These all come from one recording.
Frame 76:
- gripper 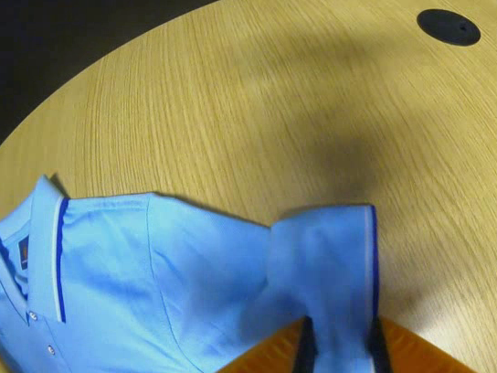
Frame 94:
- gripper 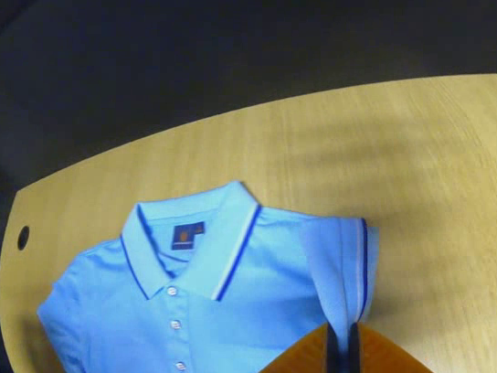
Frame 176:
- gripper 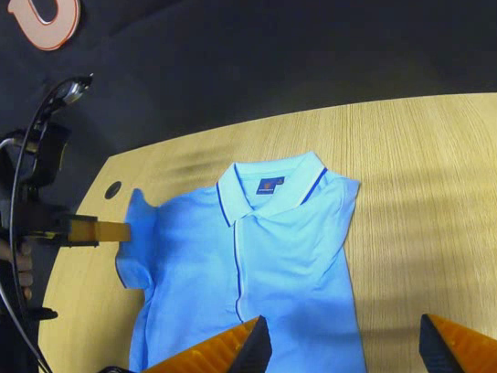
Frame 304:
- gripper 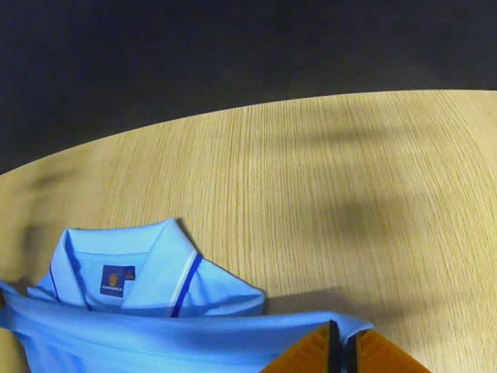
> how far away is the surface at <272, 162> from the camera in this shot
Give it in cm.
25.7 cm
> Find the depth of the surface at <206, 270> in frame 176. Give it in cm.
37.7 cm
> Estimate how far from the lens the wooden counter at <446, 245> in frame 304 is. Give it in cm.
16.9 cm
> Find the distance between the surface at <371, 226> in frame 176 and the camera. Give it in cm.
31.4 cm
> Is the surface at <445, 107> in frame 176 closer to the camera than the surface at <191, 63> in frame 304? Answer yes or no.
no
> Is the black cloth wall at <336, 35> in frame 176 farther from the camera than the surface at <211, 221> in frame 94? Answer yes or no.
yes
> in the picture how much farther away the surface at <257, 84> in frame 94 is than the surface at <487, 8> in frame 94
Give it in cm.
17.0 cm
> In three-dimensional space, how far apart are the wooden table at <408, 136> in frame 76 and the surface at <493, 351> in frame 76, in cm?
14.5 cm
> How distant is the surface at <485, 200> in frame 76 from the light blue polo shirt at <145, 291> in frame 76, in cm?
20.3 cm
